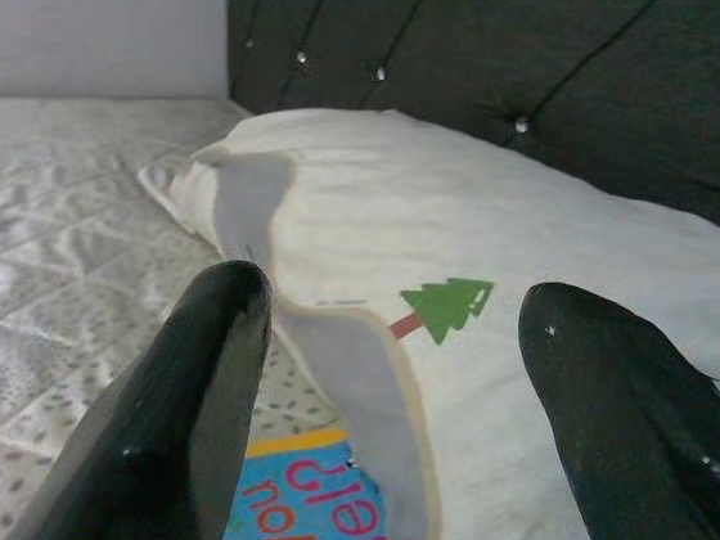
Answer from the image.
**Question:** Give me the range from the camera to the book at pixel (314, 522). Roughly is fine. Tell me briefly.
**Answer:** 305 millimeters or so.

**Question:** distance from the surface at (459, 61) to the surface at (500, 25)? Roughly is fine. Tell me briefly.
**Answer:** I get 71 millimeters.

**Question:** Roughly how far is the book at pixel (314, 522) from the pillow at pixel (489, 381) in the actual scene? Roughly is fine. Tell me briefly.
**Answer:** Close to 139 millimeters.

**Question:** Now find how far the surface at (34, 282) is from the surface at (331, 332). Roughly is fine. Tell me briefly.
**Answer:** 345 millimeters

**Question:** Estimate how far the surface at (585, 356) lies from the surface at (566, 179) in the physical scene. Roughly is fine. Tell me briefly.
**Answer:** About 351 millimeters.

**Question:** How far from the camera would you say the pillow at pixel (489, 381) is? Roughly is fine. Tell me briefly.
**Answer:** Approximately 256 millimeters.

